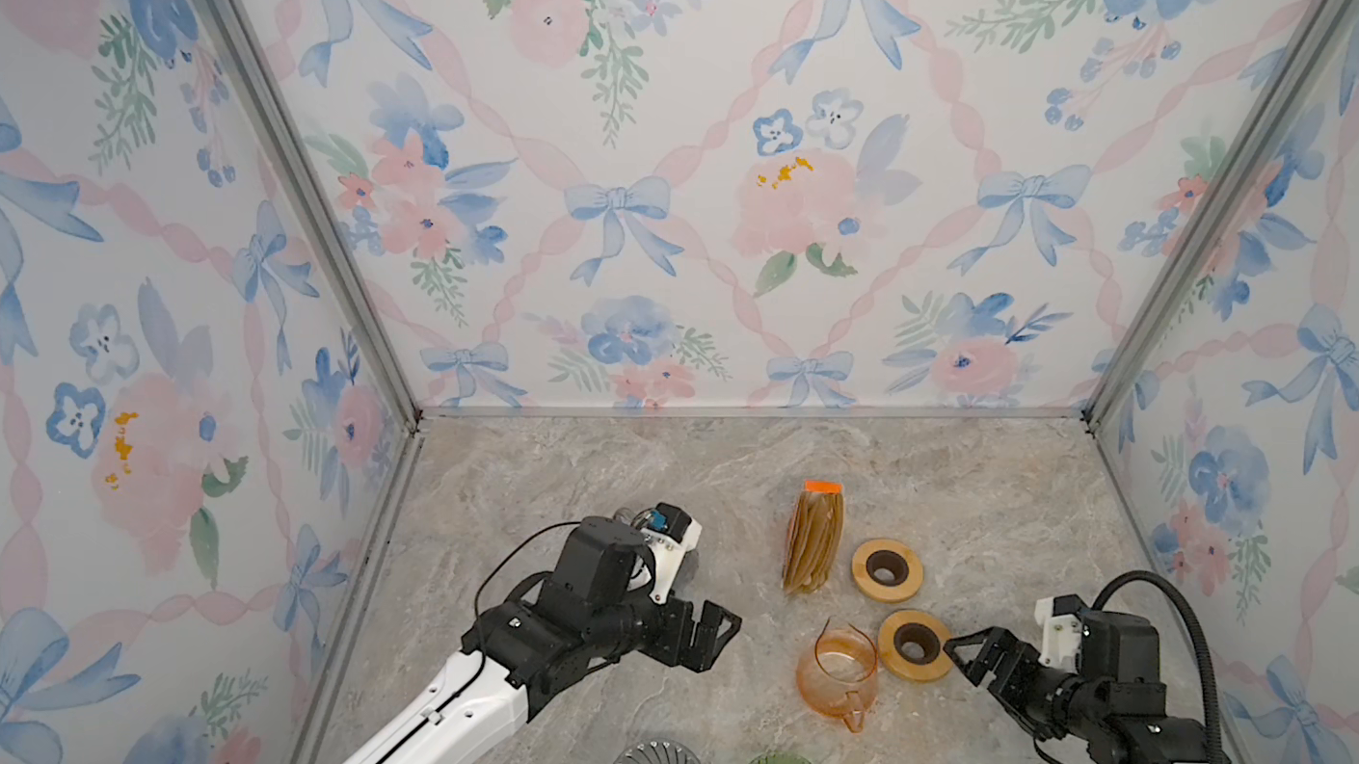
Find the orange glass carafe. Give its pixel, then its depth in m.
(832, 683), 0.952 m
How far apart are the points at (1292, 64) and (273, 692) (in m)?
1.42
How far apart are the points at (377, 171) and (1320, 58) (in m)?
1.15
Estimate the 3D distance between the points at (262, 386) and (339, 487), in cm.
23.3
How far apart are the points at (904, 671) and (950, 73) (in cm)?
74.1
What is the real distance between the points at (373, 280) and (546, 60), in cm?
43.2
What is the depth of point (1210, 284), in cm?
101.7
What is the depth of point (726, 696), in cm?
92.1
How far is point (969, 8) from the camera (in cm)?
82.7
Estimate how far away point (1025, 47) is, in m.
0.85
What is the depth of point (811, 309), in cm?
113.2
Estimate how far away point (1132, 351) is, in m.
1.16
